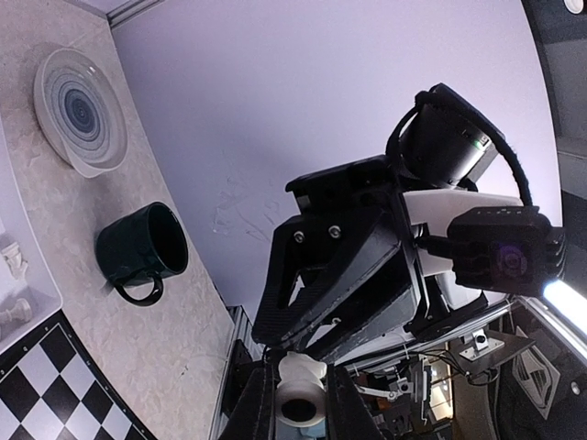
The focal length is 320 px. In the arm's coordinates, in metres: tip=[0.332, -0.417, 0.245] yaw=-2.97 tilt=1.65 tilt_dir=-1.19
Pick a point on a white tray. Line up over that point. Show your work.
White tray: at (38, 289)
Going straight down, the gripper lands at: (298, 380)
Offset right in the picture ≈ -0.051 m
Offset up in the picture ≈ 0.116 m
Picture right, in the arm's axes = (cos(yaw), sin(yaw)) = (cos(-2.97), sin(-2.97)) = (-0.985, -0.171)
Picture up, in the arm's axes = (-sin(yaw), cos(yaw)) = (0.171, -0.985)
Move = offset right × picture right + offset up × picture up = -0.051 × (-0.985, -0.171) + 0.116 × (0.171, -0.985) = (0.070, -0.106) m
New position = tip + move = (0.332, -0.417) + (0.070, -0.106) = (0.402, -0.523) m
Distance to move = √(0.070² + (-0.106)²) = 0.127 m
Lined up before moving (within 0.02 m)? 0.127 ≥ 0.02, so no
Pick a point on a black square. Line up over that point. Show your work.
Black square: at (96, 401)
Going straight down, the gripper lands at: (298, 380)
Offset right in the picture ≈ 0.062 m (measured parallel to the ground, though from here the point appears left of the landing spot)
Offset up in the picture ≈ 0.103 m (measured parallel to the ground, though from here the point appears below the landing spot)
Picture right, in the arm's axes = (cos(yaw), sin(yaw)) = (cos(-2.97), sin(-2.97)) = (-0.985, -0.171)
Picture up, in the arm's axes = (-sin(yaw), cos(yaw)) = (0.171, -0.985)
Move = offset right × picture right + offset up × picture up = 0.062 × (-0.985, -0.171) + 0.103 × (0.171, -0.985) = (-0.043, -0.112) m
New position = tip + move = (0.332, -0.417) + (-0.043, -0.112) = (0.289, -0.529) m
Distance to move = √((-0.043)² + (-0.112)²) = 0.120 m
Lined up before moving (within 0.02 m)? 0.120 ≥ 0.02, so no
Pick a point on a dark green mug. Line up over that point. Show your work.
Dark green mug: at (141, 249)
Going straight down, the gripper lands at: (298, 380)
Offset right in the picture ≈ -0.031 m
Offset up in the picture ≈ 0.231 m
Picture right, in the arm's axes = (cos(yaw), sin(yaw)) = (cos(-2.97), sin(-2.97)) = (-0.985, -0.171)
Picture up, in the arm's axes = (-sin(yaw), cos(yaw)) = (0.171, -0.985)
Move = offset right × picture right + offset up × picture up = -0.031 × (-0.985, -0.171) + 0.231 × (0.171, -0.985) = (0.070, -0.222) m
New position = tip + move = (0.332, -0.417) + (0.070, -0.222) = (0.402, -0.639) m
Distance to move = √(0.070² + (-0.222)²) = 0.233 m
Lined up before moving (within 0.02 m)? 0.233 ≥ 0.02, so no
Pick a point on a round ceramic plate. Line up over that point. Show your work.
Round ceramic plate: at (78, 110)
Going straight down, the gripper lands at: (298, 380)
Offset right in the picture ≈ -0.233 m
Offset up in the picture ≈ 0.290 m
Picture right, in the arm's axes = (cos(yaw), sin(yaw)) = (cos(-2.97), sin(-2.97)) = (-0.985, -0.171)
Picture up, in the arm's axes = (-sin(yaw), cos(yaw)) = (0.171, -0.985)
Move = offset right × picture right + offset up × picture up = -0.233 × (-0.985, -0.171) + 0.290 × (0.171, -0.985) = (0.279, -0.246) m
New position = tip + move = (0.332, -0.417) + (0.279, -0.246) = (0.611, -0.663) m
Distance to move = √(0.279² + (-0.246)²) = 0.372 m
Lined up before moving (within 0.02 m)? 0.372 ≥ 0.02, so no
